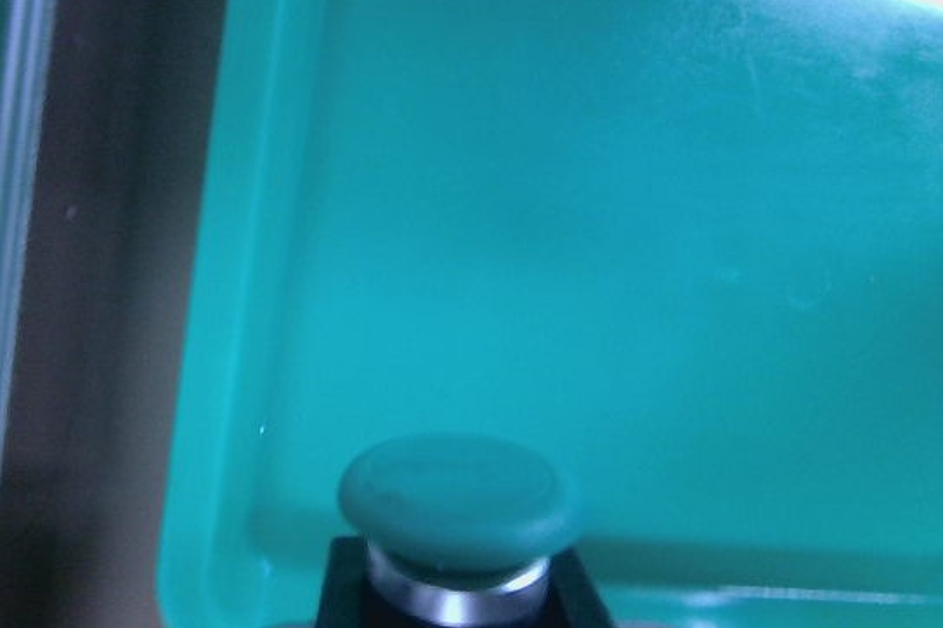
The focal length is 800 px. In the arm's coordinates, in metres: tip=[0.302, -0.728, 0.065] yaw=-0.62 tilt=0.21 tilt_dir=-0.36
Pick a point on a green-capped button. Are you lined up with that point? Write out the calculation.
Green-capped button: at (451, 503)
Spot straight below the gripper: (452, 592)
Error right in the image ≈ -0.005 m
Error up in the image ≈ 0.025 m
Image right, in the arm's axes = (cos(yaw), sin(yaw)) = (cos(-0.62), sin(-0.62)) = (0.814, -0.581)
Image up, in the arm's axes = (-sin(yaw), cos(yaw)) = (0.581, 0.814)
Move = error right × image right + error up × image up = -0.005 × (0.814, -0.581) + 0.025 × (0.581, 0.814) = (0.010, 0.023) m
New position = tip + move = (0.302, -0.728) + (0.010, 0.023) = (0.312, -0.705) m
Length of the move = √(0.010² + 0.023²) = 0.025 m
Lined up (within 0.02 m)? 0.025 ≥ 0.02, so no
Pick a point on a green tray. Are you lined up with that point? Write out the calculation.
Green tray: at (574, 158)
Spot straight below the gripper: (452, 592)
Error right in the image ≈ 0.054 m
Error up in the image ≈ 0.094 m
Image right, in the arm's axes = (cos(yaw), sin(yaw)) = (cos(-0.62), sin(-0.62)) = (0.814, -0.581)
Image up, in the arm's axes = (-sin(yaw), cos(yaw)) = (0.581, 0.814)
Move = error right × image right + error up × image up = 0.054 × (0.814, -0.581) + 0.094 × (0.581, 0.814) = (0.099, 0.045) m
New position = tip + move = (0.302, -0.728) + (0.099, 0.045) = (0.401, -0.683) m
Length of the move = √(0.099² + 0.045²) = 0.109 m
Lined up (within 0.02 m)? 0.109 ≥ 0.02, so no
